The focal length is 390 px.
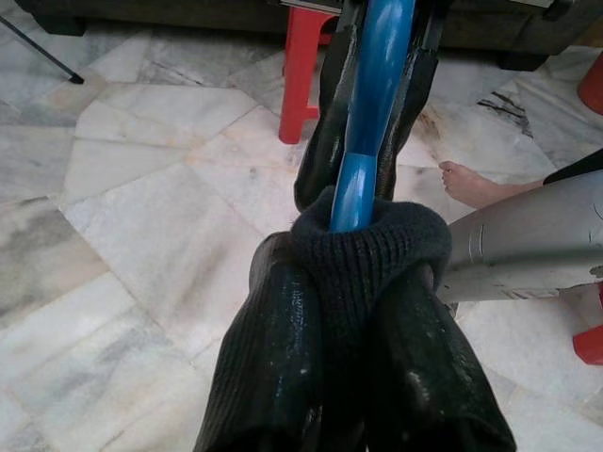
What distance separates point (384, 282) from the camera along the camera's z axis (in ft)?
0.215

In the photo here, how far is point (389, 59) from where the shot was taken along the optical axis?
0.074 metres

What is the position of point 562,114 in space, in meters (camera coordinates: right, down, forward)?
(0.830, -0.360, 1.239)

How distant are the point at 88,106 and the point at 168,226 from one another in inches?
20.09

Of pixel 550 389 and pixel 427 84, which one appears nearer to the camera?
pixel 427 84

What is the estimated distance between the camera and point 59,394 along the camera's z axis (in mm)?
762

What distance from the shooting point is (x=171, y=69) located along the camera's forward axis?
1240 millimetres

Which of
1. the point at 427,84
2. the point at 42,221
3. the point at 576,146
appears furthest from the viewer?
the point at 576,146

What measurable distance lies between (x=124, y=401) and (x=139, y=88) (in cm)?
90.2

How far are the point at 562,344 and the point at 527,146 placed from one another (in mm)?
599

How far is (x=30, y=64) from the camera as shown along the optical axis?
1211 millimetres

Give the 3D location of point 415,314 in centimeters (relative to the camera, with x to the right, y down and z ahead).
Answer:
(1.7, 1.4, 6.0)

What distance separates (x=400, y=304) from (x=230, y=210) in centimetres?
93.3

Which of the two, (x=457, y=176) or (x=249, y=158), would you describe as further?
(x=249, y=158)

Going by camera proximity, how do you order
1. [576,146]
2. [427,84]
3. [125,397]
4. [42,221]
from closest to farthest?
[427,84]
[125,397]
[42,221]
[576,146]

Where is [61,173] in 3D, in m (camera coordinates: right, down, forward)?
(-0.661, -0.137, 1.013)

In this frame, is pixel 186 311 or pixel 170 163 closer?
pixel 186 311

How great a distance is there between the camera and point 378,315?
2.49 inches

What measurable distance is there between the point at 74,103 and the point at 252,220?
0.694m

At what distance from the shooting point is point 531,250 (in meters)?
0.300

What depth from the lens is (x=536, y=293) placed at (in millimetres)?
336

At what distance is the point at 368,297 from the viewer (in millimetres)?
65

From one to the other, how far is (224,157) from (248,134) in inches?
5.05
